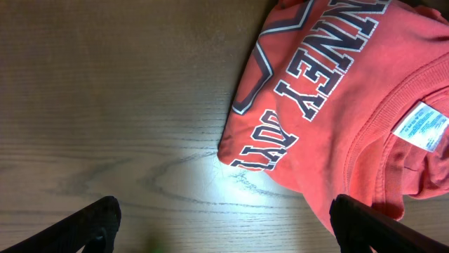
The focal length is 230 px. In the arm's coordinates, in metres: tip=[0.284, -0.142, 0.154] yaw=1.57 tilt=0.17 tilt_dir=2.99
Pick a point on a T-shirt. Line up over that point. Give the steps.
T-shirt: pixel (348, 62)
Spot straight below the gripper: (221, 114)
Gap right in the image ≈ 0.100 m
Gap up in the image ≈ 0.058 m
Image right, in the arm's axes = (cos(yaw), sin(yaw)) = (cos(1.57), sin(1.57)) = (0.001, 1.000)
Image up, in the arm's axes = (-sin(yaw), cos(yaw)) = (-1.000, 0.001)
Move = gap right · image right + gap up · image up = 0.100 · (0.001, 1.000) + 0.058 · (-1.000, 0.001) = (-0.058, 0.100) m
Goal = tip + move = (0.284, -0.142) + (-0.058, 0.100) = (0.226, -0.042) m
Length of the move = √((-0.058)² + 0.100²) = 0.116 m
Lined up to begin with (within 0.02 m)? 0.116 ≥ 0.02, so no
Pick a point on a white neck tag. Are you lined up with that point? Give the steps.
White neck tag: pixel (419, 129)
Spot straight below the gripper: (221, 114)
Gap right in the image ≈ 0.169 m
Gap up in the image ≈ 0.003 m
Image right, in the arm's axes = (cos(yaw), sin(yaw)) = (cos(1.57), sin(1.57)) = (0.001, 1.000)
Image up, in the arm's axes = (-sin(yaw), cos(yaw)) = (-1.000, 0.001)
Move = gap right · image right + gap up · image up = 0.169 · (0.001, 1.000) + 0.003 · (-1.000, 0.001) = (-0.003, 0.169) m
Goal = tip + move = (0.284, -0.142) + (-0.003, 0.169) = (0.281, 0.027) m
Length of the move = √((-0.003)² + 0.169²) = 0.169 m
Lined up (within 0.02 m)? 0.169 ≥ 0.02, so no
